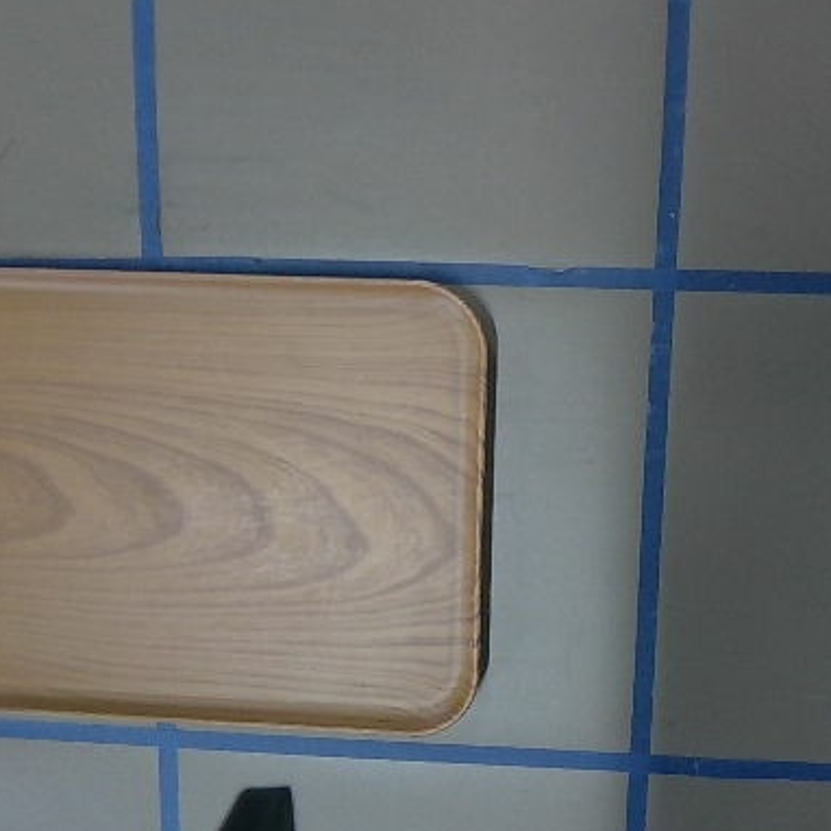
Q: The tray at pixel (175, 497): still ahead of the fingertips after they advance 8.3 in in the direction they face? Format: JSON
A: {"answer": true}
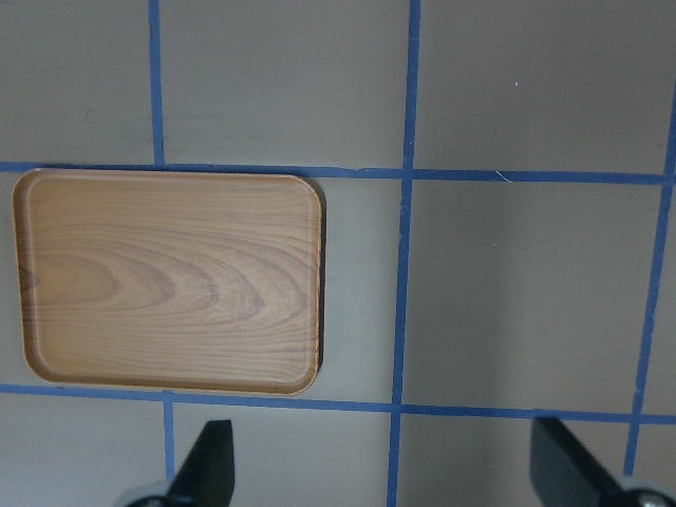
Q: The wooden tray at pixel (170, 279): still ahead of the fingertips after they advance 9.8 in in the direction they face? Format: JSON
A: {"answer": true}
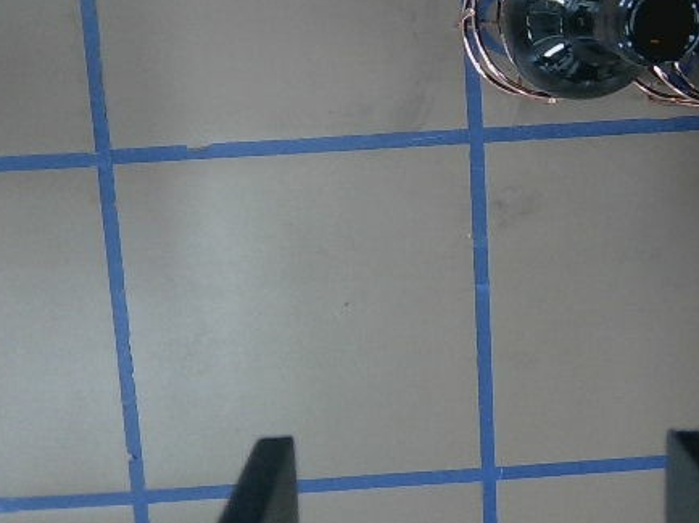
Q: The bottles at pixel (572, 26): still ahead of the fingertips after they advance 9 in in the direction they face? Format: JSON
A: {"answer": false}
